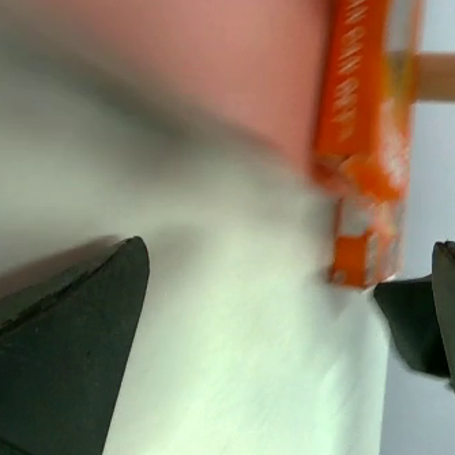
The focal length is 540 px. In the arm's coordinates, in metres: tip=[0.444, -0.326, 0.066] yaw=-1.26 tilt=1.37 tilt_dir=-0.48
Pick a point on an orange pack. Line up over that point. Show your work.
Orange pack: pixel (368, 98)
Going straight down, the gripper lands at: (146, 236)
Offset right in the picture ~ 0.074 m
Offset up in the picture ~ 0.044 m
Picture right, in the arm's axes = (cos(yaw), sin(yaw)) = (cos(-1.26), sin(-1.26)) = (0.306, -0.952)
Picture up, in the arm's axes = (-sin(yaw), cos(yaw)) = (0.952, 0.306)
Move = offset right * picture right + offset up * picture up = 0.074 * (0.306, -0.952) + 0.044 * (0.952, 0.306) = (0.065, -0.057) m
Target = tip + move = (0.444, -0.326) + (0.065, -0.057) = (0.509, -0.383) m
Distance to move = sqrt(0.065**2 + (-0.057)**2) = 0.086 m
Lined up before moving (within 0.02 m)? 0.086 >= 0.02, so no
